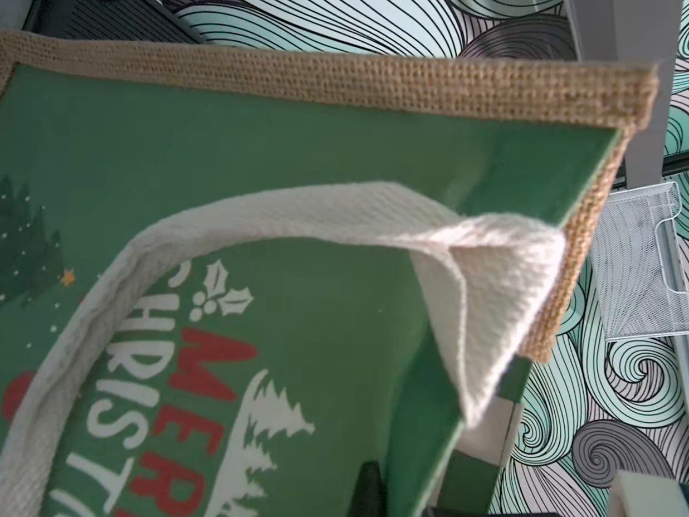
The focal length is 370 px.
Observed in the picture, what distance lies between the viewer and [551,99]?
0.292ft

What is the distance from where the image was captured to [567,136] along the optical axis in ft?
0.289

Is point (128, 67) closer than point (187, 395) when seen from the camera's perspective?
No

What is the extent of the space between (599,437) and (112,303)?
3.008ft

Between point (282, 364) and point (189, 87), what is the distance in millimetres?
115

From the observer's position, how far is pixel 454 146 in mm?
102

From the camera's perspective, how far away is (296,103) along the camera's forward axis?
13.1cm

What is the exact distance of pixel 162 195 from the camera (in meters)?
0.152

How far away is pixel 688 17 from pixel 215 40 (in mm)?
544

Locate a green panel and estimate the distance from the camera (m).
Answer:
(260, 154), 0.135 m

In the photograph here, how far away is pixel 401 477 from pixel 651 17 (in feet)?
0.932

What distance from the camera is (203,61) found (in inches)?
6.16

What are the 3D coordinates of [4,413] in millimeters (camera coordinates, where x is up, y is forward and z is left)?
(-55, 157, 128)

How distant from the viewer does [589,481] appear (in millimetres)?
734

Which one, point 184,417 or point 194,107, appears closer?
point 184,417

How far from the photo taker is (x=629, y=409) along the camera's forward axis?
702 millimetres

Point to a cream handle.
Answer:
(273, 211)

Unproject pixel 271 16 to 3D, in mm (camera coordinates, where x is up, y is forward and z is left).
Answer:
(241, 412, 75)

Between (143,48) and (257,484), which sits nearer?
(257,484)
